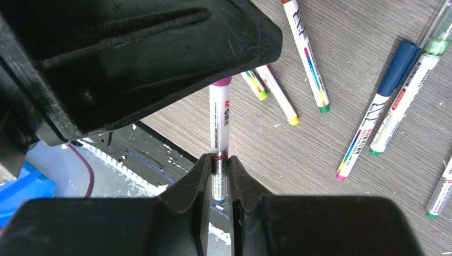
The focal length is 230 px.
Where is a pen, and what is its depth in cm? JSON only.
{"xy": [407, 53], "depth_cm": 16.3}
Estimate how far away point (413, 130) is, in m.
0.199
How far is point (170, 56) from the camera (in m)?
0.076
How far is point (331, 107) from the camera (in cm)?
21.5
